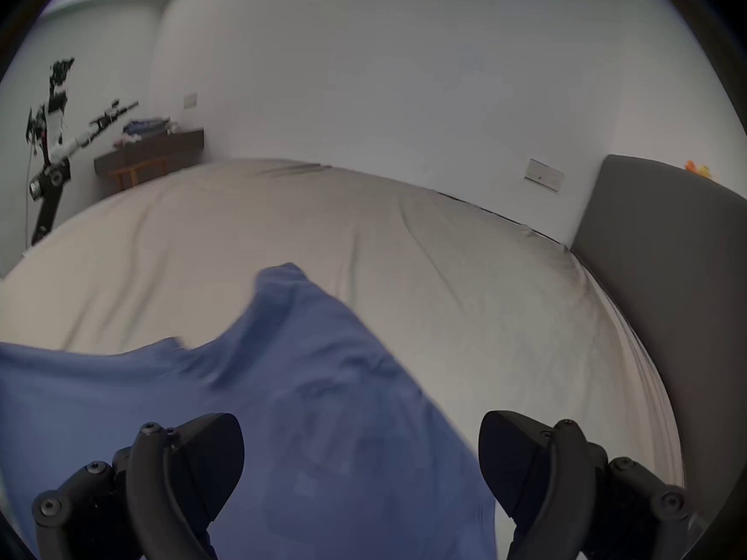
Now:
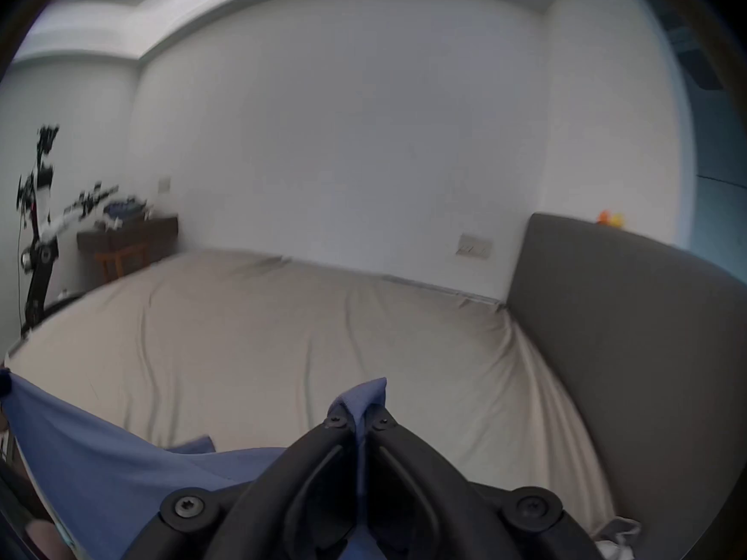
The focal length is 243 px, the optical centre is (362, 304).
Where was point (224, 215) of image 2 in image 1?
[253, 119]
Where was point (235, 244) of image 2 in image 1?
[264, 150]
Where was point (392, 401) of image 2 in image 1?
[481, 318]
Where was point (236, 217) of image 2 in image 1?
[268, 120]
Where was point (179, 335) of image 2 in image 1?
[178, 223]
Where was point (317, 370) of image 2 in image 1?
[367, 262]
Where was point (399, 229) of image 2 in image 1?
[461, 139]
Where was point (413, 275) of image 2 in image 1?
[472, 195]
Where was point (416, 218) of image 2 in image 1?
[482, 130]
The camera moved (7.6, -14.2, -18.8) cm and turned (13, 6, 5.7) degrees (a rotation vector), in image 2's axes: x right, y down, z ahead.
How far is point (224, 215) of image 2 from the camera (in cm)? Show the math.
Same point in image 1: (253, 119)
Lens distortion: too large to triangulate
Estimated depth: about 130.1 cm
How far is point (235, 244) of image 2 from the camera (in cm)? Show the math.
Same point in image 1: (264, 150)
Lens distortion: too large to triangulate
Estimated depth: about 136.9 cm
